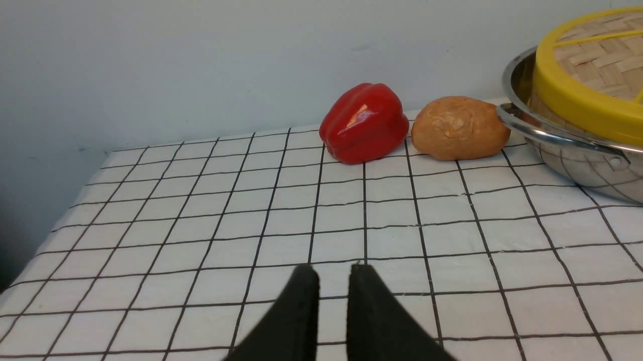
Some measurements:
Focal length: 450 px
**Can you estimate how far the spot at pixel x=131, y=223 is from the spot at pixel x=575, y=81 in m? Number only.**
0.401

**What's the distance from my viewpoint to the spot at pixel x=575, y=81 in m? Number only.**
0.361

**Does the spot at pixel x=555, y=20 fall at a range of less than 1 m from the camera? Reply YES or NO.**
YES.

